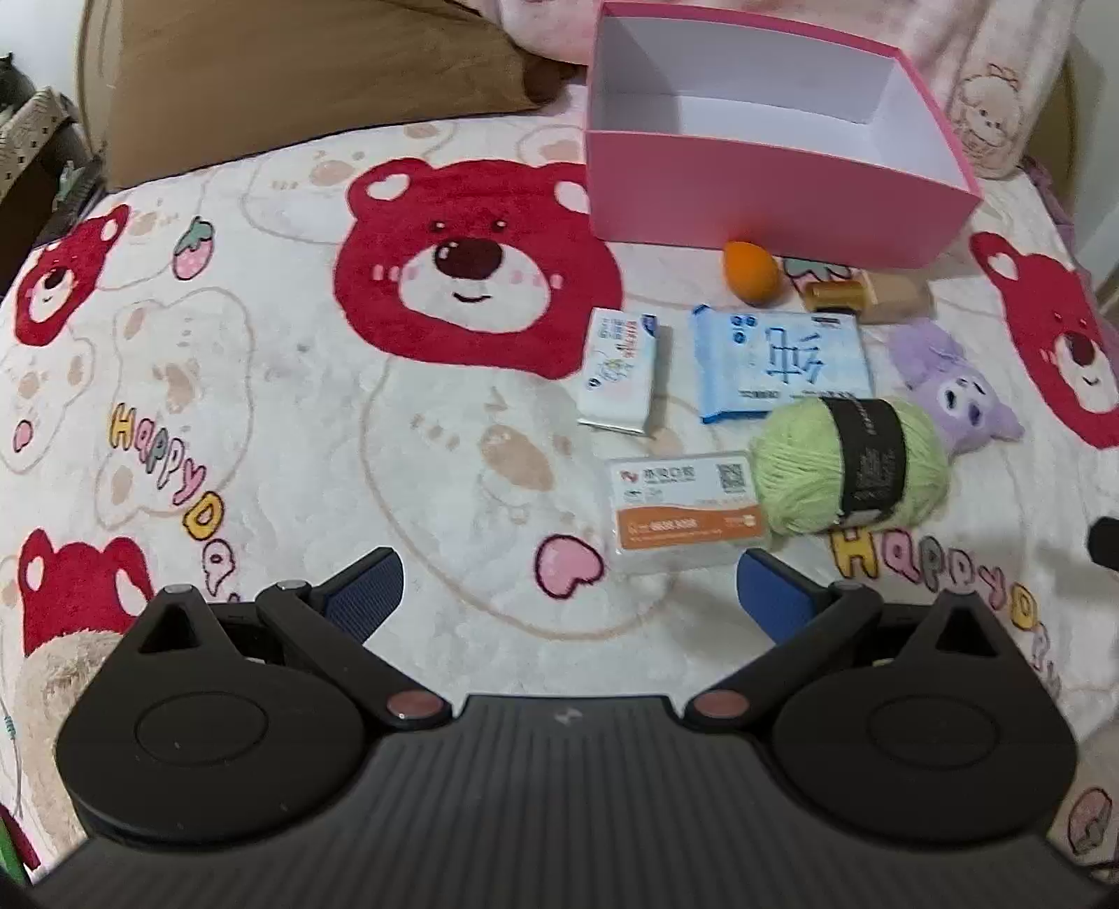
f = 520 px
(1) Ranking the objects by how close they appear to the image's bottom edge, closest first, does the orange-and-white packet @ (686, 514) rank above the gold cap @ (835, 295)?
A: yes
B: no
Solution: A
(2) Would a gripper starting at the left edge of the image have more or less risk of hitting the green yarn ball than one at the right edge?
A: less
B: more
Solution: A
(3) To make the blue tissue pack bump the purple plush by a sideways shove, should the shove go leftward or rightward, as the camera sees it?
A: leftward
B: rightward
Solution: B
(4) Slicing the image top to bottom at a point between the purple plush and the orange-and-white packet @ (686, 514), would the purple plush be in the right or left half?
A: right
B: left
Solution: A
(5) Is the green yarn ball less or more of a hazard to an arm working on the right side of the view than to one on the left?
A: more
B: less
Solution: A
